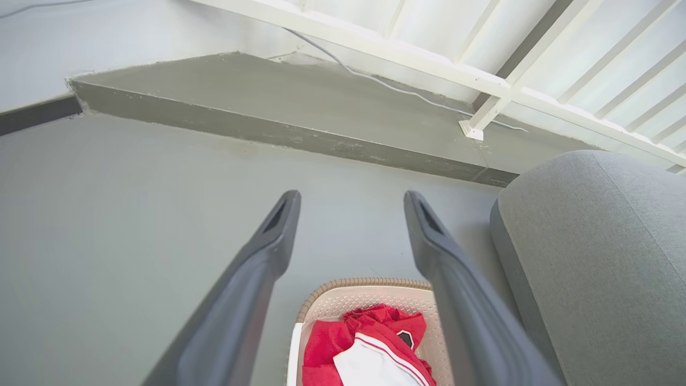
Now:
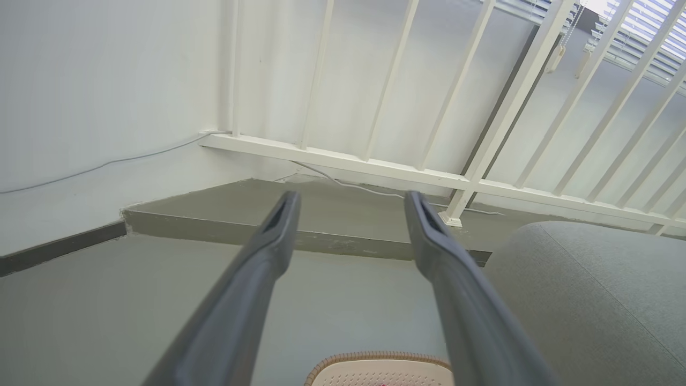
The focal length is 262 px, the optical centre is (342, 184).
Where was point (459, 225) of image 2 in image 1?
[480, 138]
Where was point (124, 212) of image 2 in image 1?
[72, 83]
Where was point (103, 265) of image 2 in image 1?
[56, 150]
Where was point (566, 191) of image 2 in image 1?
[610, 116]
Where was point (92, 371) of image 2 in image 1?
[54, 273]
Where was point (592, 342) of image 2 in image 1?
[619, 295]
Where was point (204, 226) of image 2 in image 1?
[178, 109]
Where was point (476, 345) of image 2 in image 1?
on the gripper
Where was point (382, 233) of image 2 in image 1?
[394, 138]
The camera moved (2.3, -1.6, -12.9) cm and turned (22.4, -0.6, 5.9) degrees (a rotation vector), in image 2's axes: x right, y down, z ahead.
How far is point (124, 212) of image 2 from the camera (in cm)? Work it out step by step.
Match in image 1: (72, 83)
Lens distortion: too large to triangulate
Depth ≈ 63.8 cm
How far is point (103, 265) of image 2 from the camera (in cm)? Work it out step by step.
Match in image 1: (56, 150)
Lens distortion: too large to triangulate
Depth ≈ 57.7 cm
